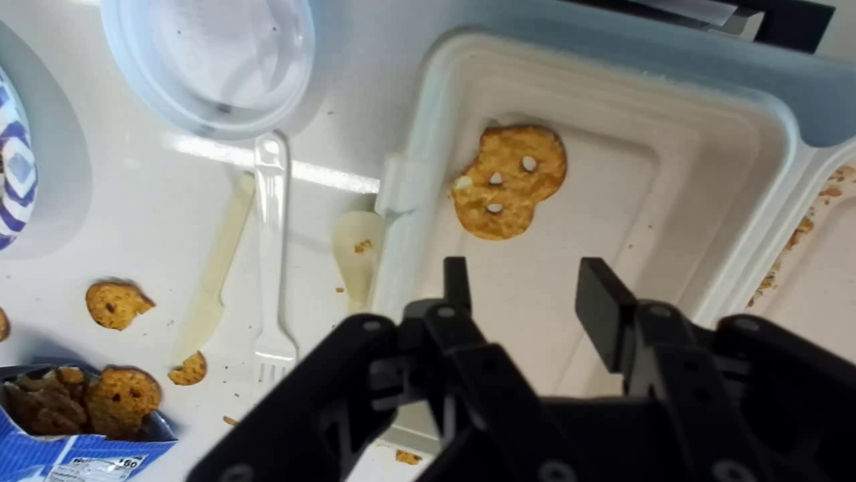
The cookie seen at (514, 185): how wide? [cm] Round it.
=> About 4 cm
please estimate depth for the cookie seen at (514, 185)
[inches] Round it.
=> About 9 in
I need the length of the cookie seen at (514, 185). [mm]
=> About 62 mm
